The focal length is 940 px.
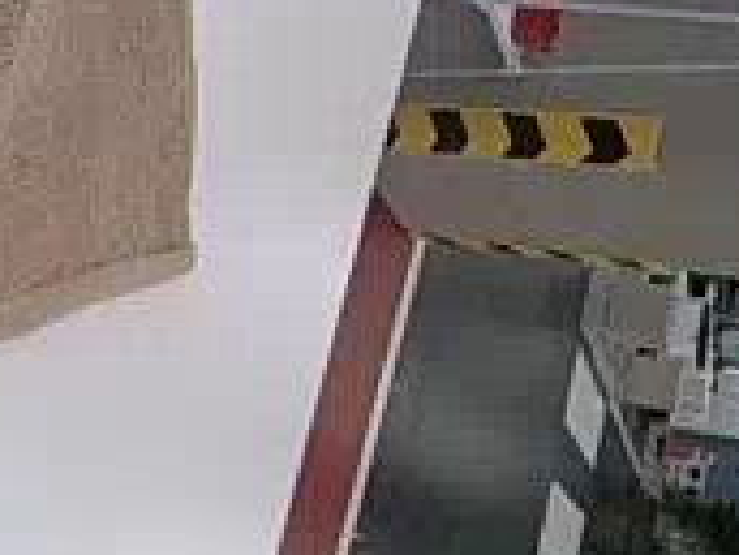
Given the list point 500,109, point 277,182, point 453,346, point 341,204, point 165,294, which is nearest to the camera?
point 165,294

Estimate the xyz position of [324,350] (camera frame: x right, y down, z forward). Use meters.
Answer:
(-0.032, 0.049, 0.630)

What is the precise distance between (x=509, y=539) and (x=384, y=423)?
8.602 ft

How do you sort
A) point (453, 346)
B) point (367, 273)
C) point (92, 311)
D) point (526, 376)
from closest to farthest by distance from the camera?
point (92, 311), point (367, 273), point (453, 346), point (526, 376)

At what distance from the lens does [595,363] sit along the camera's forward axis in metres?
7.962

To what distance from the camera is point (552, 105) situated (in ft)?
7.859

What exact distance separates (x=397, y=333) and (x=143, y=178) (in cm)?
294.8

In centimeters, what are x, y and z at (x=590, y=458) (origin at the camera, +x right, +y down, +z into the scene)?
(182.7, 152.9, 836.3)

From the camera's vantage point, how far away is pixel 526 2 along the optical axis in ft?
6.823

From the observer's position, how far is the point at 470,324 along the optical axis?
426.9cm

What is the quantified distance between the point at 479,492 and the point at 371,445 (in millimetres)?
1789

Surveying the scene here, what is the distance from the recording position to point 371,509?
3374mm

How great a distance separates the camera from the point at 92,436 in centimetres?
40.2

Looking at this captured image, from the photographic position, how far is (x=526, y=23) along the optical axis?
7.480ft

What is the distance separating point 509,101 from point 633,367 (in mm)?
6839

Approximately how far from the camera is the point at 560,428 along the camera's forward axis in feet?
22.517

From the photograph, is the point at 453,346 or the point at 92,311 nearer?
the point at 92,311

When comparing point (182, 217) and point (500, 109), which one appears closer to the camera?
point (182, 217)

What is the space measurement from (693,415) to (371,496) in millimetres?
11381

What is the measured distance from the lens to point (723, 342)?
12.591 meters

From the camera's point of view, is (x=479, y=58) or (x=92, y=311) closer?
(x=92, y=311)

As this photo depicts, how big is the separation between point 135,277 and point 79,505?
104 mm

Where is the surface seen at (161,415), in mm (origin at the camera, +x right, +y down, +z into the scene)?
(-103, 68, 453)
